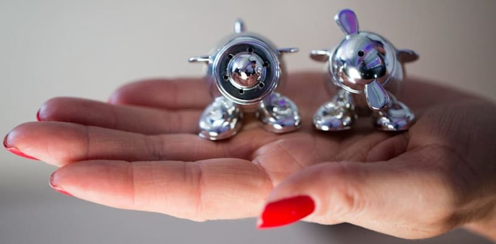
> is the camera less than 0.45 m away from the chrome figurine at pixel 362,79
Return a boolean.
true
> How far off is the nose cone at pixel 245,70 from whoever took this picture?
0.259 m
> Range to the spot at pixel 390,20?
0.373 m
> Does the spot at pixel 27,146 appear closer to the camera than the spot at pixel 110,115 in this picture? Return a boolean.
true
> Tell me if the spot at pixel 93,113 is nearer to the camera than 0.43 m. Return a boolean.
true
